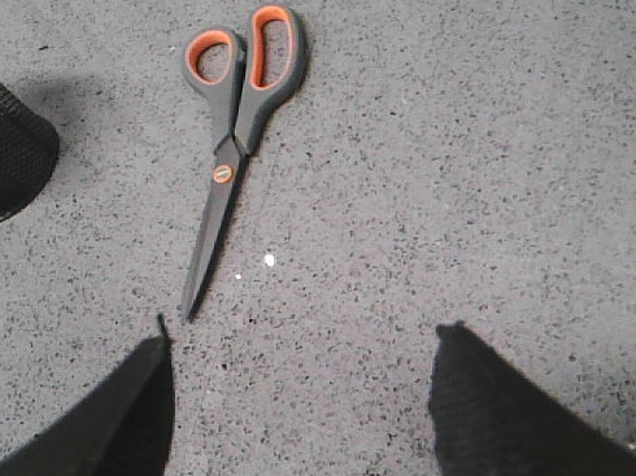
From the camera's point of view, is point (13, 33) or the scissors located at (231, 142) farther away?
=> Of the scissors located at (231, 142) and point (13, 33), the camera is farther from point (13, 33).
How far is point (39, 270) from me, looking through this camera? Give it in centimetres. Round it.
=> From where the picture was taken, point (39, 270) is about 36 cm away.
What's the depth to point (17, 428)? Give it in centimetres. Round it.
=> In camera coordinates, point (17, 428) has a depth of 32 cm.
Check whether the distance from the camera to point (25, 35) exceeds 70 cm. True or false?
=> false
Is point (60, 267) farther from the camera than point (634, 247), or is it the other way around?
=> Looking at point (60, 267) and point (634, 247), the one further back is point (60, 267).
